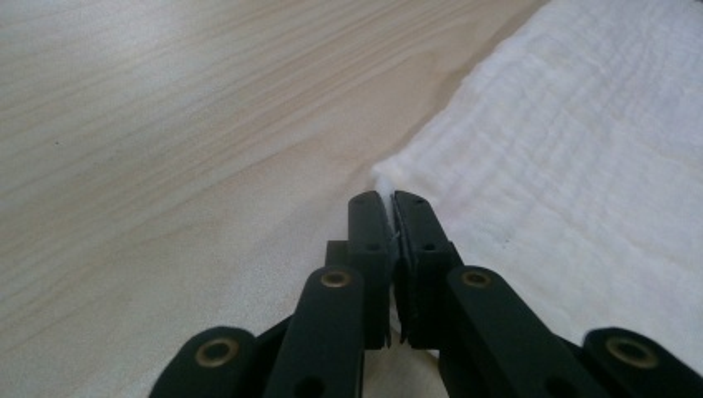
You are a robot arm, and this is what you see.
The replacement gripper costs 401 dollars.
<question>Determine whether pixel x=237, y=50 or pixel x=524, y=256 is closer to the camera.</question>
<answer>Pixel x=524, y=256</answer>
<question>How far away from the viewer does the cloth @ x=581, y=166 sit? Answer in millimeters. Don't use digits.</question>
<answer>One hundred forty-two millimetres</answer>
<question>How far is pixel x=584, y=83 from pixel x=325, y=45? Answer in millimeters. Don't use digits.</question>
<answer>One hundred twenty-six millimetres</answer>
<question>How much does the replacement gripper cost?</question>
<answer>401 dollars</answer>
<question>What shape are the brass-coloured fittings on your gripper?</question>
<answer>They are round, like small rings.</answer>
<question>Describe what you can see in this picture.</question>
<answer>My black gripper is at the edge of a crinkled white cloth lying on a light wood-grain surface.</answer>
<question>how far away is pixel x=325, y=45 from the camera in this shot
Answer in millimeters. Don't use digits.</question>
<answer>One hundred fifty-six millimetres</answer>
